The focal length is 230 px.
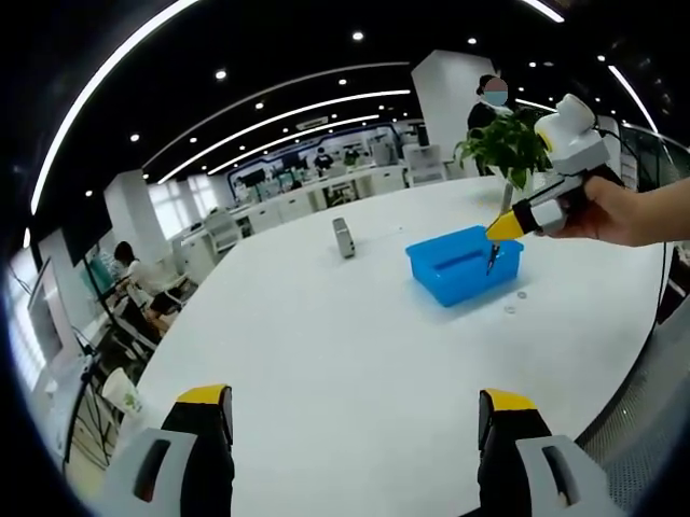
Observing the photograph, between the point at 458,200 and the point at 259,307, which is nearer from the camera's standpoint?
the point at 259,307

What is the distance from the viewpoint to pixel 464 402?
178 mm

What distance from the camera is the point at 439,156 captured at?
2687mm

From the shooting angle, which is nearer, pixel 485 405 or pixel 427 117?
pixel 485 405

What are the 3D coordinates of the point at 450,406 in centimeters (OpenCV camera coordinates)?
(8.8, 11.9, 18.0)

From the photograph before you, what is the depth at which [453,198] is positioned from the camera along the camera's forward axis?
762 mm

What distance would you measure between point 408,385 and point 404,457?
79mm

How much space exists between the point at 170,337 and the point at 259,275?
0.984 ft

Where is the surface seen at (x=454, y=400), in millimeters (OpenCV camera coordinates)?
(93, 115, 184)

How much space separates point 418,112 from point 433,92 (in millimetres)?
2064

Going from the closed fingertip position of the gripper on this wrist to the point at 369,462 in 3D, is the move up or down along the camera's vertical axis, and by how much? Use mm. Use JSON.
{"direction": "down", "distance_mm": 100}

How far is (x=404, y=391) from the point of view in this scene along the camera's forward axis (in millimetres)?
209

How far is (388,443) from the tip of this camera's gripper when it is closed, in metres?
0.103

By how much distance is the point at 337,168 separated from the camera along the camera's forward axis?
427.0 centimetres

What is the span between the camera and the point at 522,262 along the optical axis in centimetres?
33.5

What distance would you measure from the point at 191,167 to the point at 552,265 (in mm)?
6457

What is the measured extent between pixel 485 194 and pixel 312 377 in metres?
0.871

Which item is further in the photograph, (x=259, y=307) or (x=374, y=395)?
(x=259, y=307)

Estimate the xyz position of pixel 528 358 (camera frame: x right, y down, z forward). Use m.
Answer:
(0.188, 0.085, 0.188)

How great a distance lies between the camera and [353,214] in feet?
2.824

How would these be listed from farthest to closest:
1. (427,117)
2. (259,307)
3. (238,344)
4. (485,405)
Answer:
(427,117), (259,307), (238,344), (485,405)

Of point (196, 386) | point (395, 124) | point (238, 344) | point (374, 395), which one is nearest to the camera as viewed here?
point (374, 395)

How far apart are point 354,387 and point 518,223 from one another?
0.247 m

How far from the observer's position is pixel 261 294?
0.472m

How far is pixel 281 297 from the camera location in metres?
0.437

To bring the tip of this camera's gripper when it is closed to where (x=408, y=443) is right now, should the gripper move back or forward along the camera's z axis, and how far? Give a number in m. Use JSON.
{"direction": "forward", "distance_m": 0.045}

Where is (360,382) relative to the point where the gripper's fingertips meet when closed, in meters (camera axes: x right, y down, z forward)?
(0.000, 0.053, 0.116)
